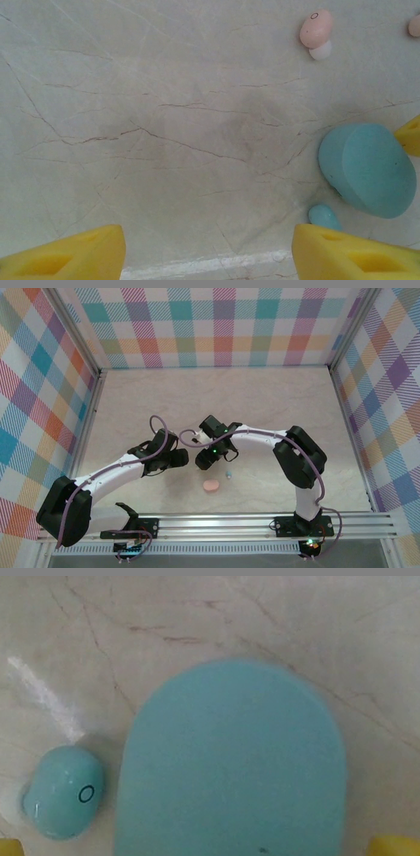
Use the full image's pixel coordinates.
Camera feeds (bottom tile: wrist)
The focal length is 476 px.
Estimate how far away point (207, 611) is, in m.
0.10
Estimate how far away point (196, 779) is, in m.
0.08
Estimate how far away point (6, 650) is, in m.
0.12
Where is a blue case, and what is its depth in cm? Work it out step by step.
Location: (228, 810)
Edges: (115, 810), (342, 823)
Size in the image = sqrt((342 - 115)^2 + (823 - 810)^2) = 227 px
Real size: about 4.0 cm
Depth = focal length * real size / size in the image = 476 * 4.0 / 227 = 8.4 cm
